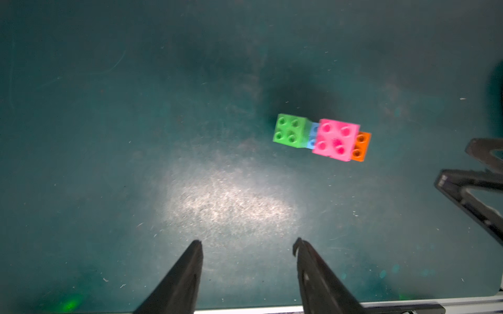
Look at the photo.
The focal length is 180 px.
If the orange brick at pixel (364, 136) must end up exactly halfway across the photo, which way does it travel, right or left?
=> left
If the right half of the photo were blacked out, could you still see the orange brick at pixel (364, 136)?
=> no
